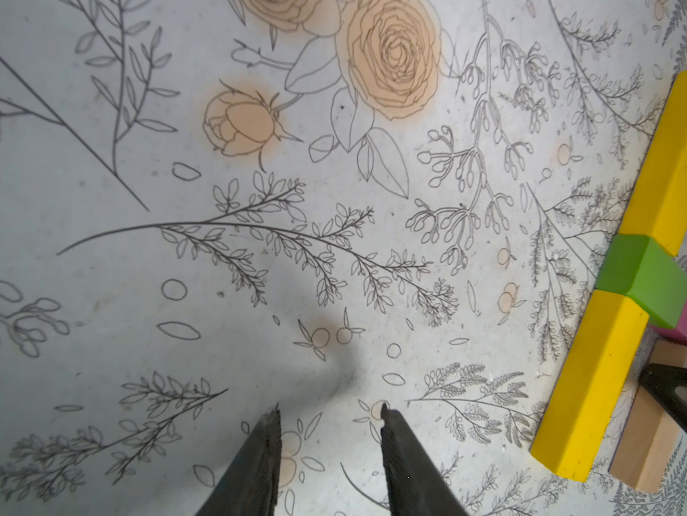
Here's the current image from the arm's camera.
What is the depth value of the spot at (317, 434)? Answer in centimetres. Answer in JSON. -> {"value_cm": 10.3}
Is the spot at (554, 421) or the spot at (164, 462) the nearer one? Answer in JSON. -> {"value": "spot at (164, 462)"}
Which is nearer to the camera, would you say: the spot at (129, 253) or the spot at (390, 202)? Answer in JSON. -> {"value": "spot at (129, 253)"}
